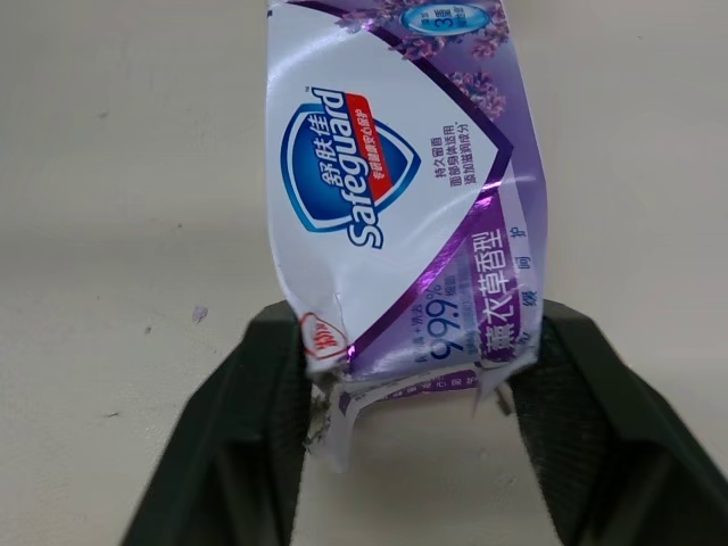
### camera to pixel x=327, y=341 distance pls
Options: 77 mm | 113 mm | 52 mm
77 mm

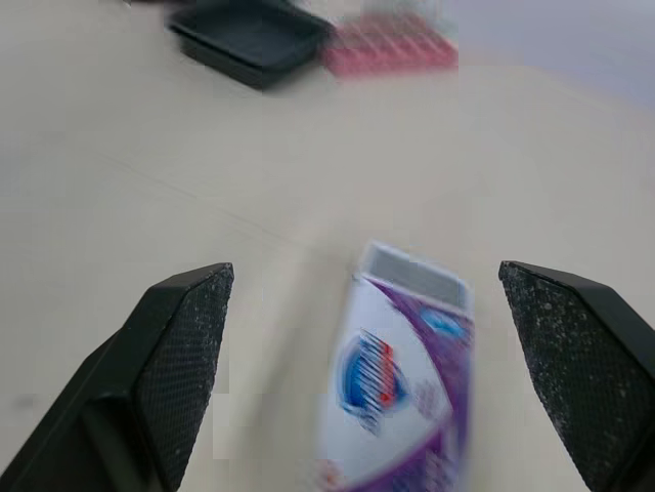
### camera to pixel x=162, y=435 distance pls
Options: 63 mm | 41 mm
63 mm

